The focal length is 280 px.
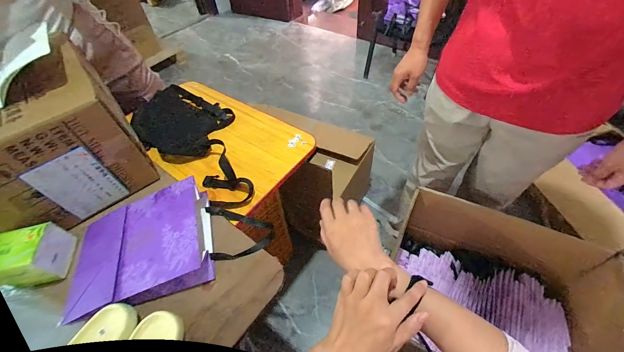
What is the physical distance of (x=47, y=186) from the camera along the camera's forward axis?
0.541 metres

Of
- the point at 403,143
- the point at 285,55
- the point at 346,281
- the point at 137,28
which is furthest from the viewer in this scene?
the point at 285,55

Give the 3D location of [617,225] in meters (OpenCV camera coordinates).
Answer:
(1.000, 0.161, 0.925)

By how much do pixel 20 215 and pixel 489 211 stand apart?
112.2 cm

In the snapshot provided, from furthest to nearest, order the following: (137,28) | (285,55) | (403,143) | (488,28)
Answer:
(285,55) → (137,28) → (403,143) → (488,28)

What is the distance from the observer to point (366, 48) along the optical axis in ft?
7.389

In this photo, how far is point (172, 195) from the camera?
1.889 ft

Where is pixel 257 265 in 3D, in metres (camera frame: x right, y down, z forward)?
(-0.104, 0.169, 0.539)

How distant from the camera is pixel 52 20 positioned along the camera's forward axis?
702 millimetres

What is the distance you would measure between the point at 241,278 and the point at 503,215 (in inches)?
29.64

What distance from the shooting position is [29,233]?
0.510 meters

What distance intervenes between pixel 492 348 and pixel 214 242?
470mm

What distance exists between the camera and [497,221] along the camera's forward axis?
82.9 cm

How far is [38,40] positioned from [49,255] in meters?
0.432

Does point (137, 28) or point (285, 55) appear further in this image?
point (285, 55)

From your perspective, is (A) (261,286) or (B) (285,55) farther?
(B) (285,55)

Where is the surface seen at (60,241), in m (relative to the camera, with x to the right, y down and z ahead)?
(-0.492, 0.128, 0.553)

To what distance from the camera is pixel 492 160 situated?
72.6cm

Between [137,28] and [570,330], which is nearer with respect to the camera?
[570,330]

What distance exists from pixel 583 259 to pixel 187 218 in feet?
3.077

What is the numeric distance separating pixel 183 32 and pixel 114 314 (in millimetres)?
2274

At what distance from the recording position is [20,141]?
484mm

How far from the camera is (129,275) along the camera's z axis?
506mm
